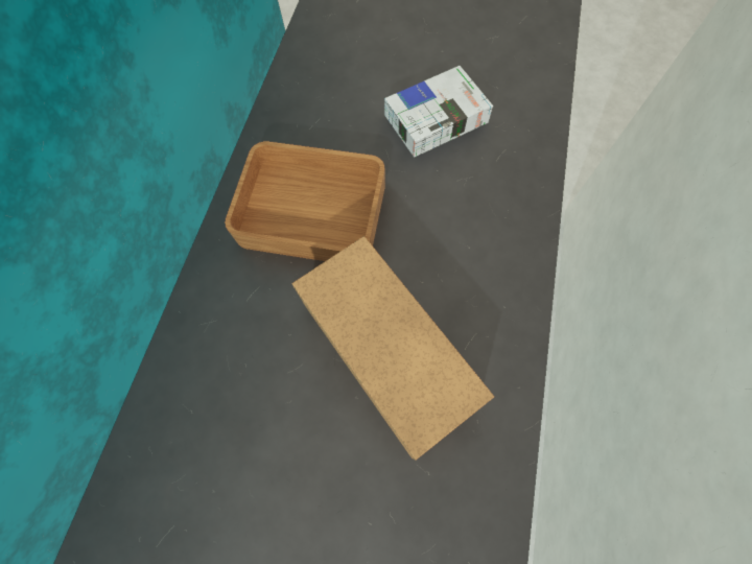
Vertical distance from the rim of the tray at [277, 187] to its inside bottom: 4.0 centimetres
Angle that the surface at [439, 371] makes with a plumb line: 90 deg
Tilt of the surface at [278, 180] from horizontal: 0 deg
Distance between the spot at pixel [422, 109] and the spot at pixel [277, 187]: 27.6 centimetres
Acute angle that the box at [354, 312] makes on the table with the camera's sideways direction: 54 deg
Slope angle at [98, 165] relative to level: 90 deg
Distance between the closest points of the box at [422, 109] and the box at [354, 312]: 21.4 centimetres
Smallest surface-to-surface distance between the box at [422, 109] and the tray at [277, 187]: 6.8 centimetres
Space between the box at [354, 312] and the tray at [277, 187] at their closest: 0.7 centimetres
